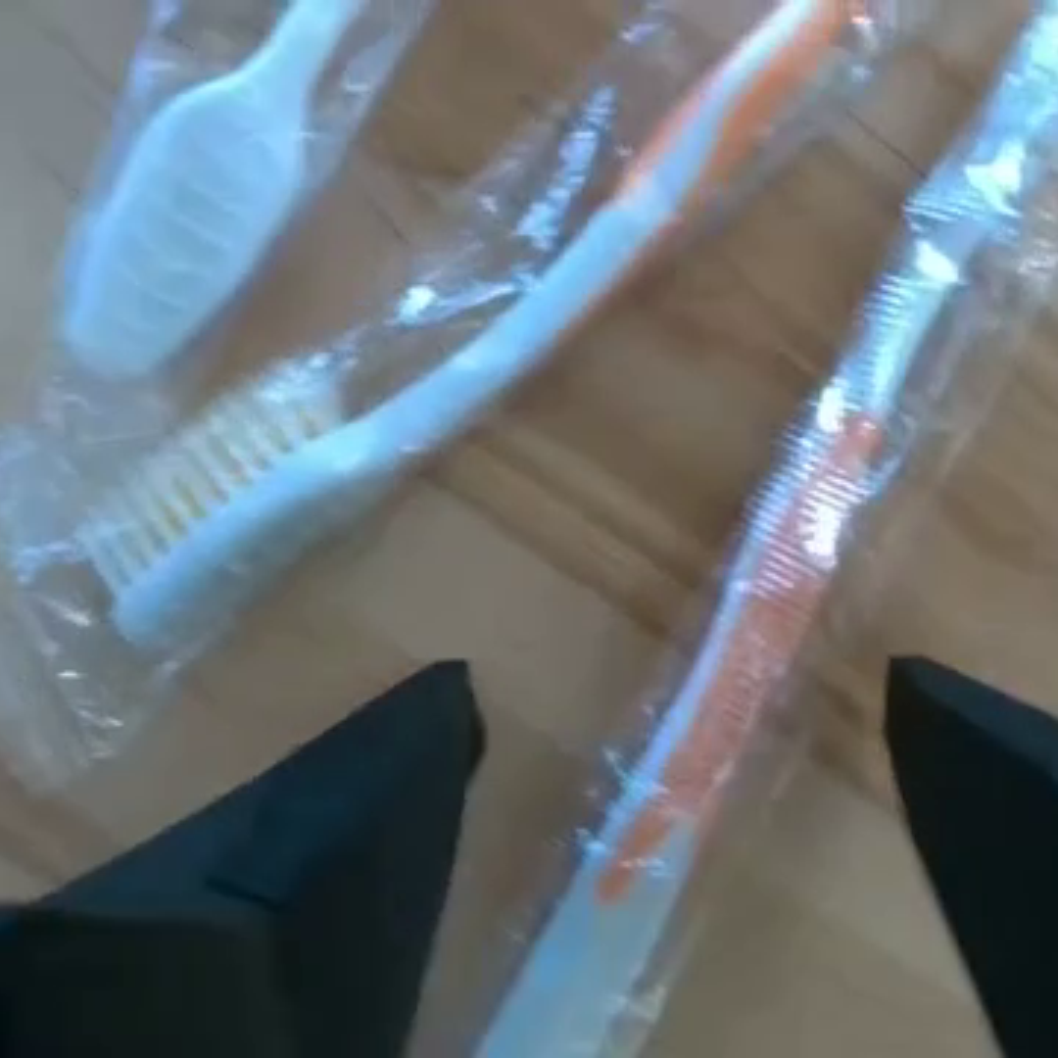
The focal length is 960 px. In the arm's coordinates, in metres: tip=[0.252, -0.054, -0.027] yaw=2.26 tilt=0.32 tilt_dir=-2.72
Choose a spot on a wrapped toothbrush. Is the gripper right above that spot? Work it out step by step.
Wrapped toothbrush: at (774, 603)
Spot straight below the gripper: (692, 689)
Gap right in the image ≈ 0.005 m
Gap up in the image ≈ 0.011 m
Image right, in the arm's axes = (cos(yaw), sin(yaw)) = (cos(2.26), sin(2.26)) = (-0.636, 0.772)
Image up, in the arm's axes = (-sin(yaw), cos(yaw)) = (-0.772, -0.636)
Move = gap right × image right + gap up × image up = 0.005 × (-0.636, 0.772) + 0.011 × (-0.772, -0.636) = (-0.012, -0.003) m
Goal = tip + move = (0.252, -0.054) + (-0.012, -0.003) = (0.240, -0.057) m
Length of the move = √((-0.012)² + (-0.003)²) = 0.012 m
Lined up (within 0.02 m)? 0.012 < 0.02, so yes
